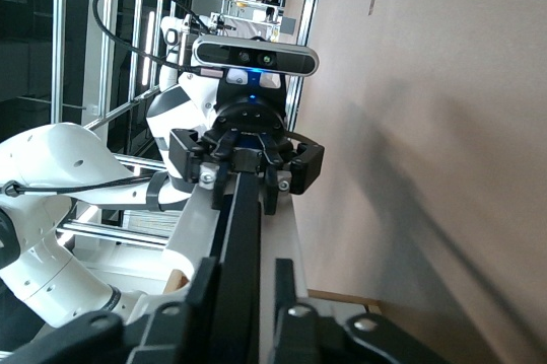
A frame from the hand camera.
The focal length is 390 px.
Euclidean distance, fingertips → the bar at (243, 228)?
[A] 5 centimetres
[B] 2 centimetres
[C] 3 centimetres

C

